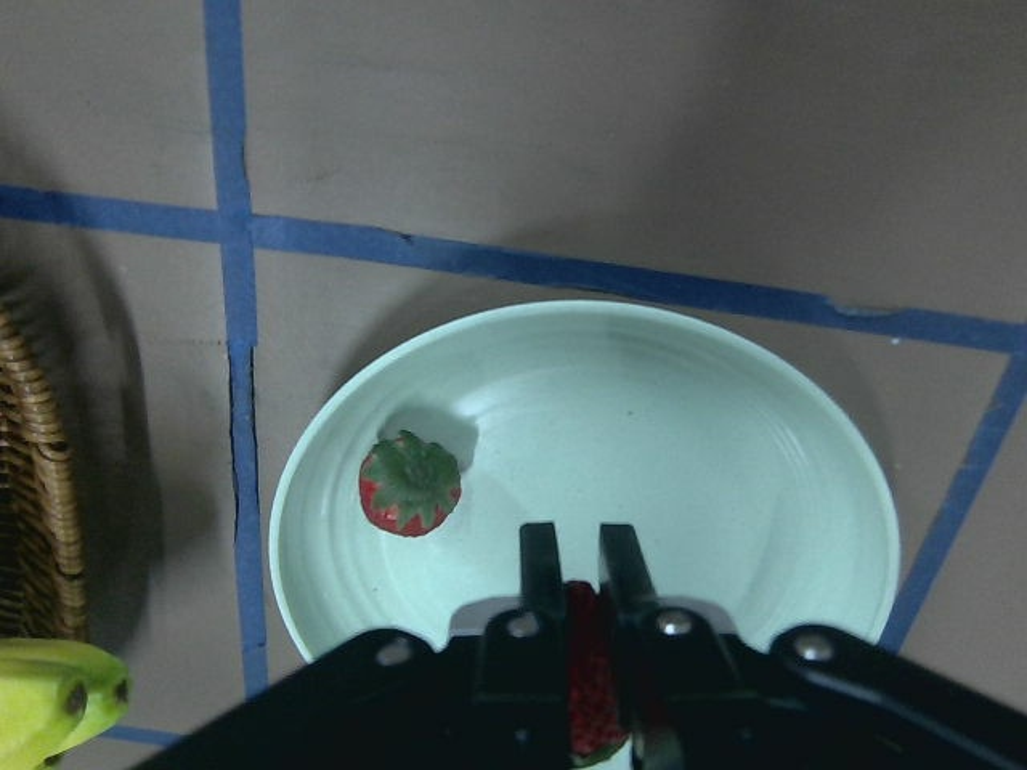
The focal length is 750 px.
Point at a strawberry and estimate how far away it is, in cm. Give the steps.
Location: (408, 474)
Edge pixels: (363, 463), (452, 508)
Apparent span = √((452 - 363)² + (508 - 463)²) = 100 px
Real span ≈ 3.0 cm
Depth = focal length · real span / apparent span = 750 · 3.0 / 100 = 22.5 cm
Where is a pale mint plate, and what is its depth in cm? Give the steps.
Location: (583, 416)
Edge pixels: (279, 485), (880, 468)
Apparent span = √((880 - 279)² + (485 - 468)²) = 601 px
Real span ≈ 17.5 cm
Depth = focal length · real span / apparent span = 750 · 17.5 / 601 = 21.8 cm
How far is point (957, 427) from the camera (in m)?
0.23
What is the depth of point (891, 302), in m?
0.22
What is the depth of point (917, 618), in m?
0.27
